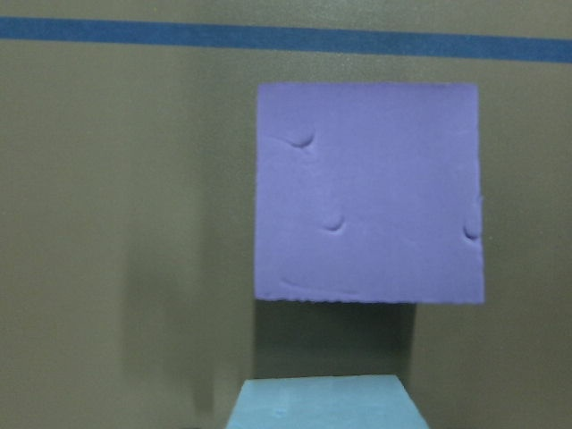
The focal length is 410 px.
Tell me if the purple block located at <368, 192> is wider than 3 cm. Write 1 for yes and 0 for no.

1

